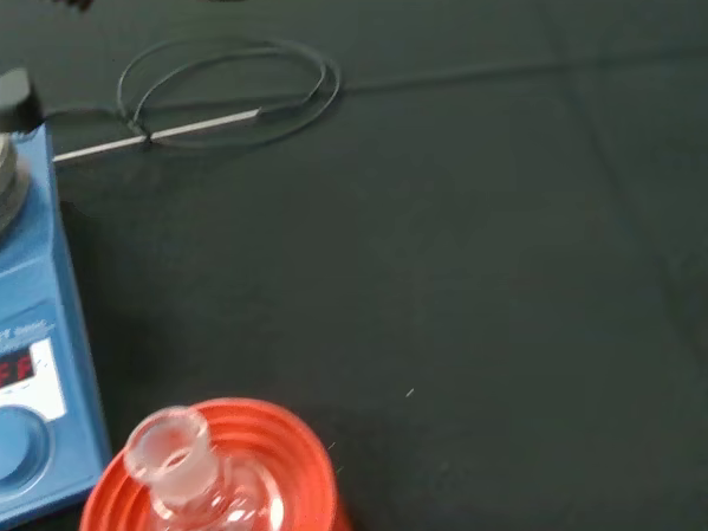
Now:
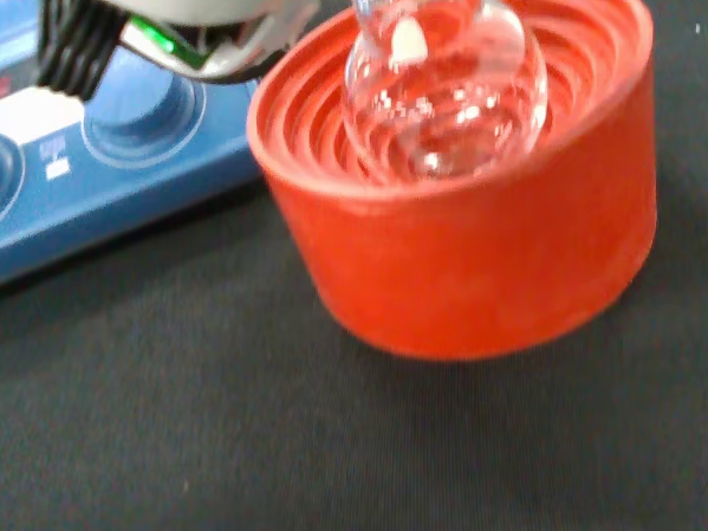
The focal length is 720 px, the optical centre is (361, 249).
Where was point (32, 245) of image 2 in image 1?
out of view
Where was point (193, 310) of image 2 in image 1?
out of view
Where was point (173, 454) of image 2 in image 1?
out of view
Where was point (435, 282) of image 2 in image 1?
out of view
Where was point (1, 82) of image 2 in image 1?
out of view
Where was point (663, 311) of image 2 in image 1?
out of view
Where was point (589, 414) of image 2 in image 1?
out of view
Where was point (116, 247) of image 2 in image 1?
out of view
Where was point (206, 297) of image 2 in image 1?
out of view
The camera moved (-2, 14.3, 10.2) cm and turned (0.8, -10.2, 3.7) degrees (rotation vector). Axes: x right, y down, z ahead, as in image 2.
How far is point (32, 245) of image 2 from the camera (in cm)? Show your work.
Same point in image 1: out of view, so can't triangulate
Depth ≈ 22.3 cm
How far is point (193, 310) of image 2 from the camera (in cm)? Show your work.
Same point in image 1: out of view, so can't triangulate
Depth ≈ 20.8 cm
